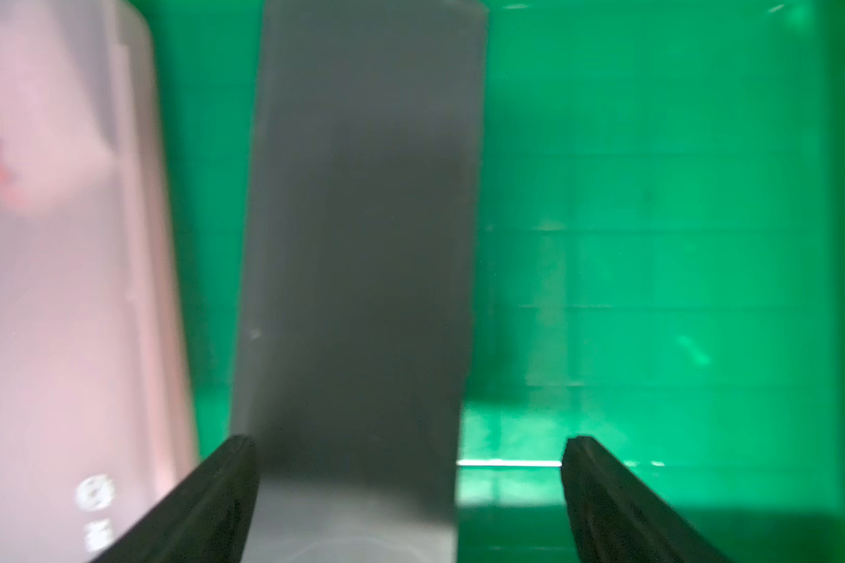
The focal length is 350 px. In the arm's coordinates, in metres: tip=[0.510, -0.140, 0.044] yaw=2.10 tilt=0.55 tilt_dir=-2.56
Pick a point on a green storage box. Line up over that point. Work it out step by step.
Green storage box: at (696, 274)
Where the gripper would land: (412, 449)
Offset right in the image: about 0.097 m
Offset up in the image: about 0.044 m
Image right, in the arm's axes = (cos(yaw), sin(yaw)) = (cos(2.10), sin(2.10)) = (-0.505, 0.863)
Image up, in the arm's axes = (-sin(yaw), cos(yaw)) = (-0.863, -0.505)
Move = offset right * image right + offset up * image up = 0.097 * (-0.505, 0.863) + 0.044 * (-0.863, -0.505) = (-0.087, 0.061) m
Goal = tip + move = (0.510, -0.140) + (-0.087, 0.061) = (0.423, -0.079) m
Distance to move = sqrt((-0.087)^2 + 0.061^2) = 0.106 m
Lined up already (within 0.02 m)? 0.106 >= 0.02, so no
